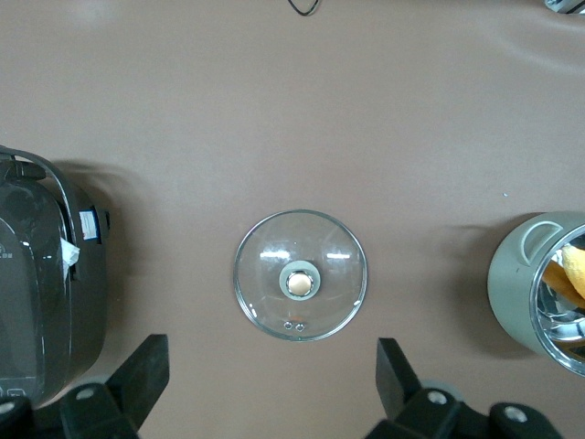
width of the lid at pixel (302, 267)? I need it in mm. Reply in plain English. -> For the lid at pixel (302, 267), the width is 239 millimetres.
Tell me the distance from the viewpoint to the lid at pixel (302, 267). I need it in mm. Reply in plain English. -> Along the camera's viewing axis, the lid at pixel (302, 267) is 599 millimetres out.
